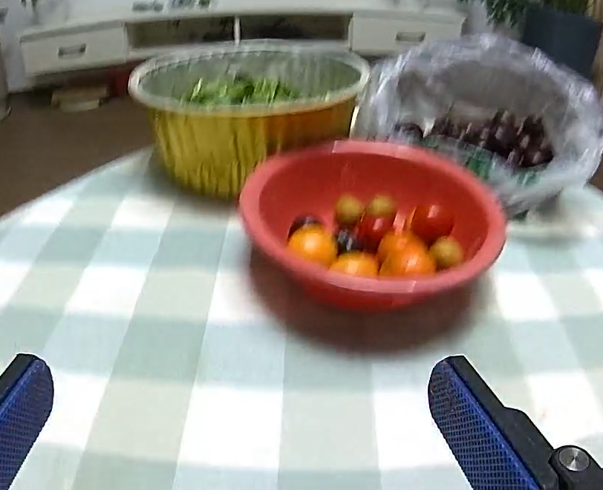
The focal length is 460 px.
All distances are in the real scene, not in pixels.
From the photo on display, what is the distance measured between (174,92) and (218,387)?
0.38m

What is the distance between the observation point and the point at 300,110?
0.37 metres

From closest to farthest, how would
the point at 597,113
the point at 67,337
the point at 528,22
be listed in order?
1. the point at 67,337
2. the point at 597,113
3. the point at 528,22

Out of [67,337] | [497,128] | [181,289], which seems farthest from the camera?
[497,128]

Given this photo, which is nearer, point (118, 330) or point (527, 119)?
point (118, 330)

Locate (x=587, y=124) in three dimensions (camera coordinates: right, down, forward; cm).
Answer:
(28.2, -11.2, 37.3)

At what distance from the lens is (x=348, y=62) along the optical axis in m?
0.49

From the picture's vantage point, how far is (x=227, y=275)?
0.35 meters

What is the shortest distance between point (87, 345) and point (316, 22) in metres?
2.02

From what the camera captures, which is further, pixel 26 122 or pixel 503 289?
pixel 26 122

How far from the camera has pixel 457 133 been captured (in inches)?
19.40

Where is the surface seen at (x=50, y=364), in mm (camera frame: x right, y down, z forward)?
(-167, 83, 268)

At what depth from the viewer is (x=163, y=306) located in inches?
12.66

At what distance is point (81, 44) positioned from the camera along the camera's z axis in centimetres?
172.2

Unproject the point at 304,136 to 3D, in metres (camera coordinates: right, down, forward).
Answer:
(0.004, -0.097, 0.403)

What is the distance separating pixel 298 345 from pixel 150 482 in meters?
0.13

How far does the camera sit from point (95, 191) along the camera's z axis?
1.462 feet

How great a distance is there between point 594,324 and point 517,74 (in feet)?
0.89

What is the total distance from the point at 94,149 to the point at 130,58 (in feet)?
1.69

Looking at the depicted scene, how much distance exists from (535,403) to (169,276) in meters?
0.28

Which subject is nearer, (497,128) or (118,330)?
(118,330)

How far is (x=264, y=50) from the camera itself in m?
0.55

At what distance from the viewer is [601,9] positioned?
5.933ft
